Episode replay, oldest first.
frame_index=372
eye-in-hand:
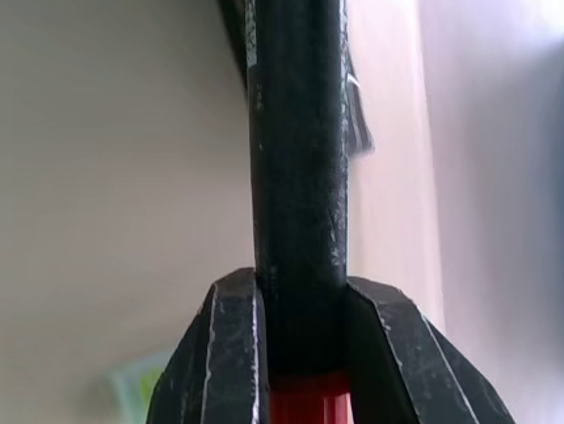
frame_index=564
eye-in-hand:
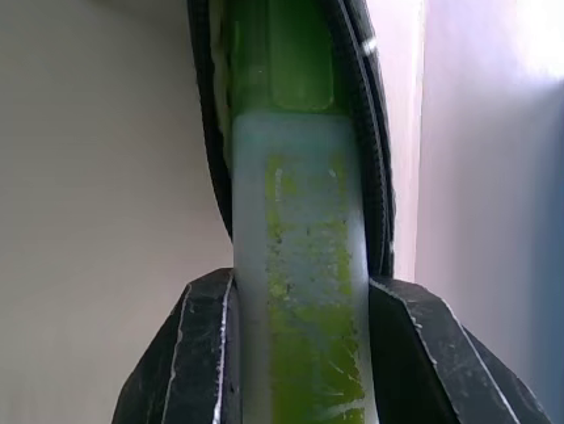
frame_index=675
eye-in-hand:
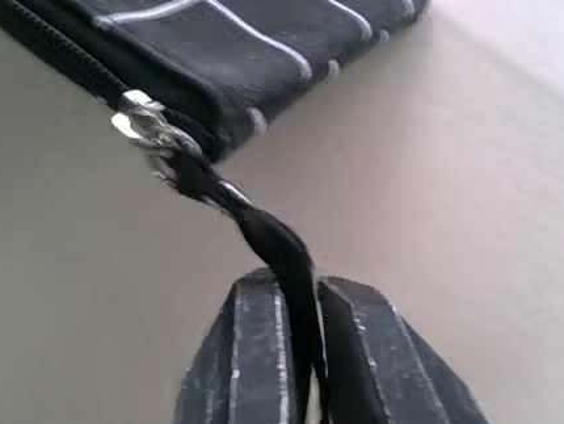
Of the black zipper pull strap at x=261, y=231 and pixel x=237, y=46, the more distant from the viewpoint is pixel x=237, y=46.
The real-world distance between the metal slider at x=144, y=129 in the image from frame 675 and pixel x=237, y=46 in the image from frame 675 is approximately 0.03 m.
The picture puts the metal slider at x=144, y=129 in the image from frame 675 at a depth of 0.09 m.
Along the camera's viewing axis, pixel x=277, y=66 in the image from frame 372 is 0.09 m out.
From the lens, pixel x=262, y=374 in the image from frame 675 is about 0.06 m away.
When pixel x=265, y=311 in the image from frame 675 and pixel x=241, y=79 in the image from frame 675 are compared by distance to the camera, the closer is pixel x=265, y=311 in the image from frame 675.
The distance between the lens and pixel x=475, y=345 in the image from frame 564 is 0.07 m.
